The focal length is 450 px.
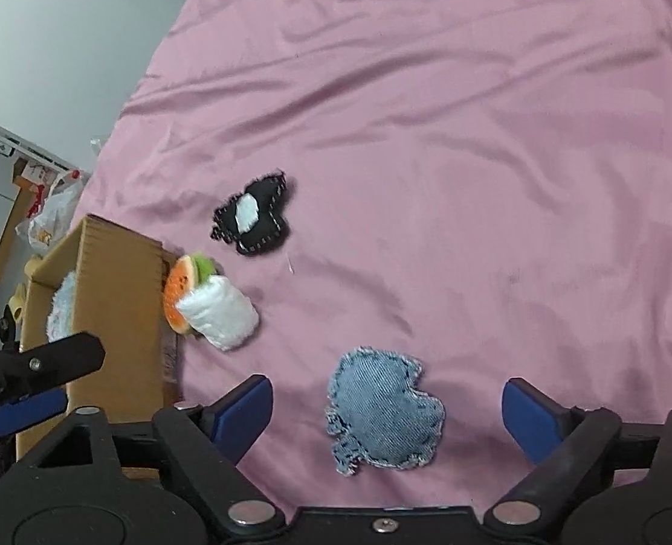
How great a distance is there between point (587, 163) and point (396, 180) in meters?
0.112

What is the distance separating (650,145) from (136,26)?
1.637 metres

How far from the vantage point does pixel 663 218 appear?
178 mm

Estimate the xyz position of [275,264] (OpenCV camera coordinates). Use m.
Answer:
(-0.041, -0.006, 0.299)

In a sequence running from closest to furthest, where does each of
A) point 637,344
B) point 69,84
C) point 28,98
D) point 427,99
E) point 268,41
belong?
point 637,344
point 427,99
point 268,41
point 28,98
point 69,84

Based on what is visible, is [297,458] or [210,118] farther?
[210,118]

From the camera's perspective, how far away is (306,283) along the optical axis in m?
0.280

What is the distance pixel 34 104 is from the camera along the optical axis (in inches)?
45.26

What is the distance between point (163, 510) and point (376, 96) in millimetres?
295

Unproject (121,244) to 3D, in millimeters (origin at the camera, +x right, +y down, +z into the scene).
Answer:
(-170, -22, 328)

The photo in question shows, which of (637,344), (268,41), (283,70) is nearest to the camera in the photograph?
(637,344)

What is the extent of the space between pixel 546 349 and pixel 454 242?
0.246 feet

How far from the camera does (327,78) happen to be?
0.329m

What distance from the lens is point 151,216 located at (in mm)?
423

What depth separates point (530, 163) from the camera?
0.221 metres

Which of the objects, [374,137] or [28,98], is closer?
[374,137]

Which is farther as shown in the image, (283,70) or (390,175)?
(283,70)

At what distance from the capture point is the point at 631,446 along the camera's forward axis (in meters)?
0.074

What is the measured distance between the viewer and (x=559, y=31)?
0.763ft

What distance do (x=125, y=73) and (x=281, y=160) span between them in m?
1.388

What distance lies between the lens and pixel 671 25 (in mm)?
192

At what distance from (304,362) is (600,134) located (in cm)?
21.3

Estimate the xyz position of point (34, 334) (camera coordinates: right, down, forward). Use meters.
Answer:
(-0.300, 0.060, 0.371)
